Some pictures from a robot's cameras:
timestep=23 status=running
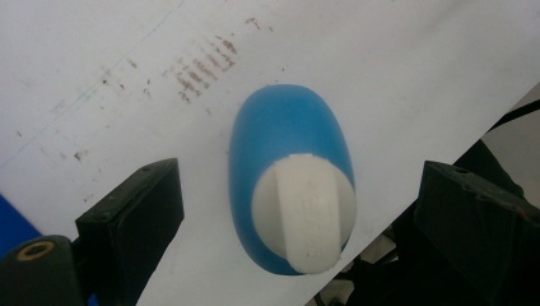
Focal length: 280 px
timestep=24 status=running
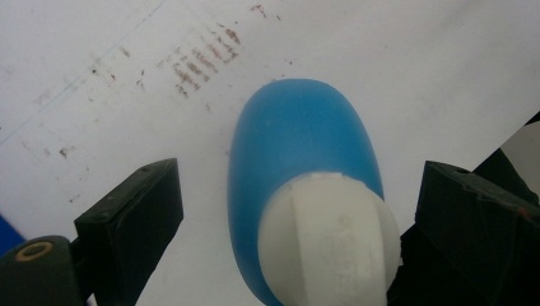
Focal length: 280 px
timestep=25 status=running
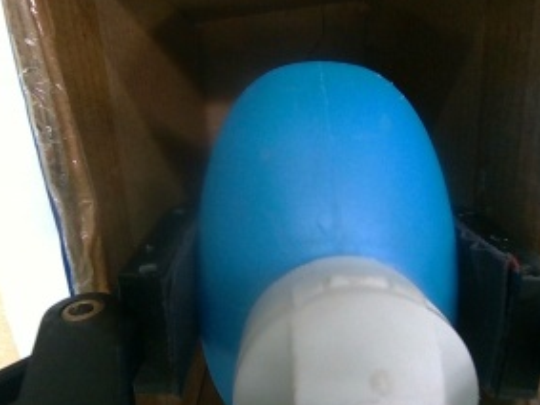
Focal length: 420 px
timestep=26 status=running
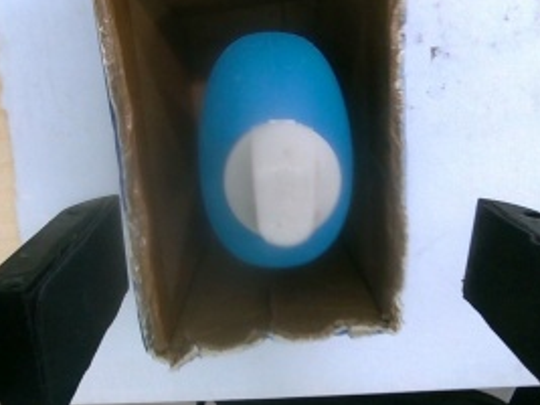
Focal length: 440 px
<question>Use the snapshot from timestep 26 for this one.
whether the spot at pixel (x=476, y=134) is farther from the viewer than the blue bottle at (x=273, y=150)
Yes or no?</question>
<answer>yes</answer>
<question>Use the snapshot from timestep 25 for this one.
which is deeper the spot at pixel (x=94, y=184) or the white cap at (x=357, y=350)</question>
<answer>the spot at pixel (x=94, y=184)</answer>
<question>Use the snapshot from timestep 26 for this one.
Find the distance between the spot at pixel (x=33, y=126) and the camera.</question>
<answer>31.6 cm</answer>
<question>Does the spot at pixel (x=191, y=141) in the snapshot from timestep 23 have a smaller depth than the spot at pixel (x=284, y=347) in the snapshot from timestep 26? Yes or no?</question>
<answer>yes</answer>
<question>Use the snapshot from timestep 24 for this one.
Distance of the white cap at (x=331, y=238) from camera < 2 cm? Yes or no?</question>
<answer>no</answer>
